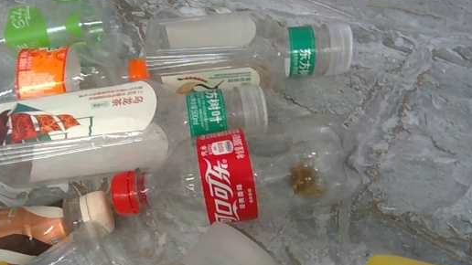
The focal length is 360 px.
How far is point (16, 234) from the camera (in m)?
0.233
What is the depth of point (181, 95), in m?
0.266
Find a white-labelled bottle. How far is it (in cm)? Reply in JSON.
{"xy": [102, 131], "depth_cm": 24.3}
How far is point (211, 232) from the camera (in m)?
0.209
